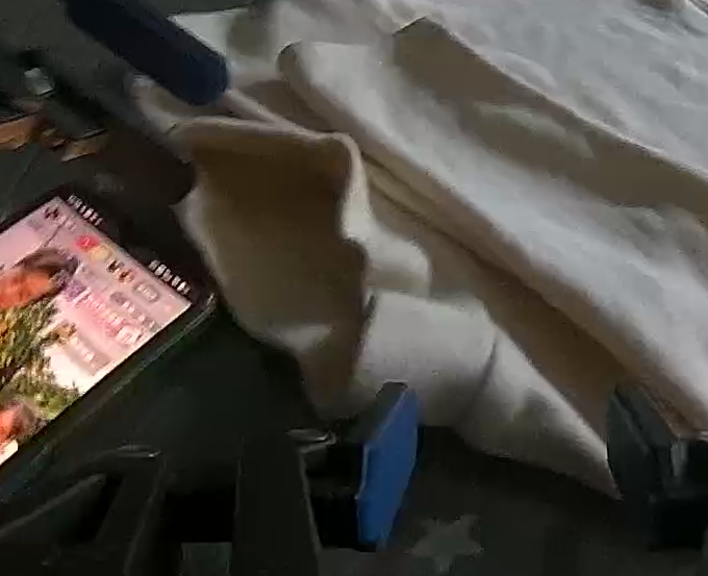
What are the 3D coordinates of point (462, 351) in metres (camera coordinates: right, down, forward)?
(0.026, 0.016, 0.187)

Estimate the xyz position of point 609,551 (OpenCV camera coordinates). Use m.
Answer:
(0.059, 0.065, 0.173)

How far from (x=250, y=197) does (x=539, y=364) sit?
0.319 ft

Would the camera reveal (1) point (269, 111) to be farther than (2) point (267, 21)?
No

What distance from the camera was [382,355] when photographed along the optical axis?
184 mm

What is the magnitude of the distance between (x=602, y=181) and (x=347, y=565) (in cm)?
15.0

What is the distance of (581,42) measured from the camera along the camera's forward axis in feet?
1.15

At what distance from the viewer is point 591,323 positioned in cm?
19.6

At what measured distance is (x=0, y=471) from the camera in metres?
0.17

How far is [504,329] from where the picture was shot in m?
0.20

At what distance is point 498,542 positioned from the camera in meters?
0.18

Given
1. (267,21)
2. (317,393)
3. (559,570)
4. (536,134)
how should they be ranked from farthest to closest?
(267,21), (536,134), (317,393), (559,570)

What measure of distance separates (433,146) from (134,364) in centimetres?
12.0

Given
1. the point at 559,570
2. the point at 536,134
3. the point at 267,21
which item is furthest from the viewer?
the point at 267,21

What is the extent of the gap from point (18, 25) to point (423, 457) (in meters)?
0.29

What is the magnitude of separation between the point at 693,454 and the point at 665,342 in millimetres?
101

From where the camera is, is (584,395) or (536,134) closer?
(584,395)

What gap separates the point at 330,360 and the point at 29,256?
98 mm

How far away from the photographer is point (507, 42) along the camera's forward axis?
34.5 cm

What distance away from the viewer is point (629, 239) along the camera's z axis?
0.23 metres

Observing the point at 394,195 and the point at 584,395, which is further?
the point at 394,195

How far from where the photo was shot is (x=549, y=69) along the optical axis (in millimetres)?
330

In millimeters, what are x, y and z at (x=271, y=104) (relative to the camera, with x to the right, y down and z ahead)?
(-31, -65, 274)
